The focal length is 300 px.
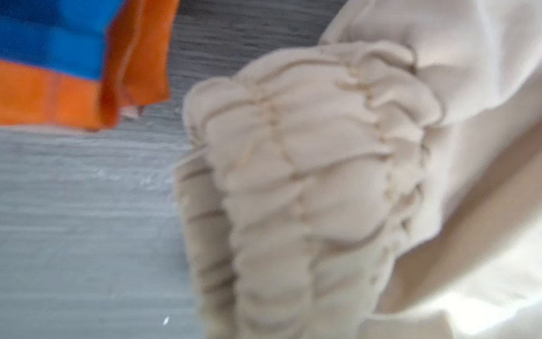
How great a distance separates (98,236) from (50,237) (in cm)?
2.0

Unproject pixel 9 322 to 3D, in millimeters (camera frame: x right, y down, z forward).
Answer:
(-125, 67, 163)

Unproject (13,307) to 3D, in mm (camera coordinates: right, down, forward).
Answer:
(-121, 59, 159)

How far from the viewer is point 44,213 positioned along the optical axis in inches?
5.48

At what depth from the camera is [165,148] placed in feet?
0.428

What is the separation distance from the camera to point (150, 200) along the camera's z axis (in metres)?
0.140

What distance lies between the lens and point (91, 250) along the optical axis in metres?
0.149

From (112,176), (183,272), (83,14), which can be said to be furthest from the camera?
(183,272)

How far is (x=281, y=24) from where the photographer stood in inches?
4.40

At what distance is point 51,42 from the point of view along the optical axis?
60mm

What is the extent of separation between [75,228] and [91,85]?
0.342 feet

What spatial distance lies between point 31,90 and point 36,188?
90 mm

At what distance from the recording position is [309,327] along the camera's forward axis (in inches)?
2.93

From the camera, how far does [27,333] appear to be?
0.547ft

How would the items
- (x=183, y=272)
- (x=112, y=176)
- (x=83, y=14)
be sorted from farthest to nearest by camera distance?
(x=183, y=272) > (x=112, y=176) > (x=83, y=14)

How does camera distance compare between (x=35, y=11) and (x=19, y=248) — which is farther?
(x=19, y=248)

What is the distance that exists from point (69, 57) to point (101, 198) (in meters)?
0.091

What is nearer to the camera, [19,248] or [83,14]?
[83,14]

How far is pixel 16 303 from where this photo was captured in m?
0.159

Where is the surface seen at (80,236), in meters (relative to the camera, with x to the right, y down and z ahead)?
(-0.085, 0.027, 0.145)

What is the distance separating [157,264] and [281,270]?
100 mm
